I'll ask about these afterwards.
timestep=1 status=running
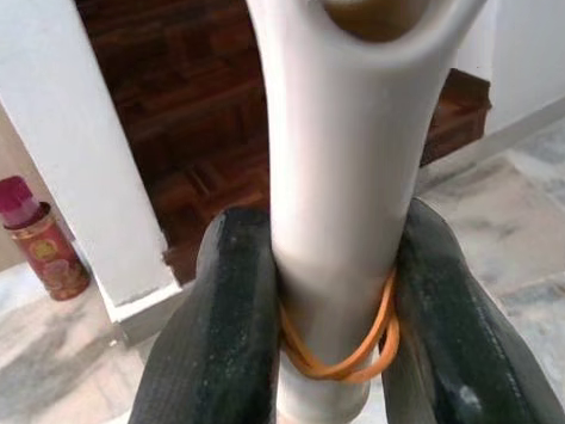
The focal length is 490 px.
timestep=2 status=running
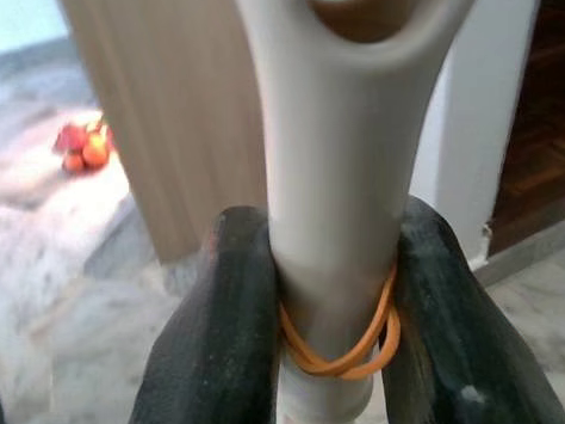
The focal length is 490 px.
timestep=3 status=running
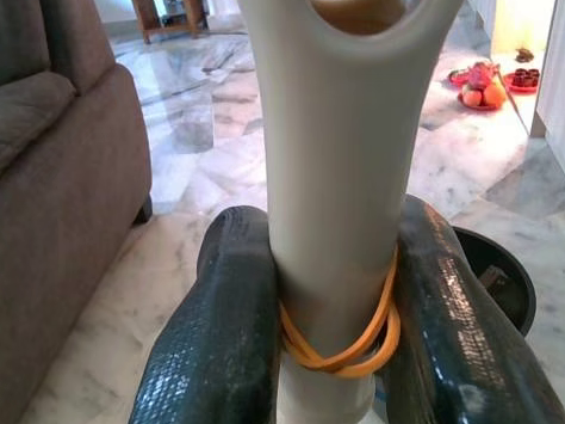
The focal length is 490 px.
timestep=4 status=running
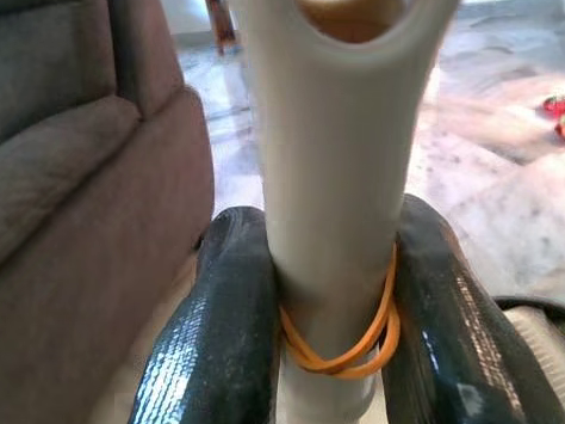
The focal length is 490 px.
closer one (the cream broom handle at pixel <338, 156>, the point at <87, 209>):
the cream broom handle at pixel <338, 156>
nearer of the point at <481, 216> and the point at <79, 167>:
the point at <79, 167>
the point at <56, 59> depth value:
84.6 cm
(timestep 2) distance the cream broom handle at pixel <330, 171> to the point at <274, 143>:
0.9 cm
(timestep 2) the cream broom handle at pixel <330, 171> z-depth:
6.3 cm
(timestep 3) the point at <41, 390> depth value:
100.3 cm
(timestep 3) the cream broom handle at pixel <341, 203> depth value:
6.5 cm
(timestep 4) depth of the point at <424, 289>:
6.4 cm
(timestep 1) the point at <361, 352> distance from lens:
7.5 cm
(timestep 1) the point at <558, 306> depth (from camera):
95.5 cm
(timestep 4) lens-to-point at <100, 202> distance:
84.5 cm
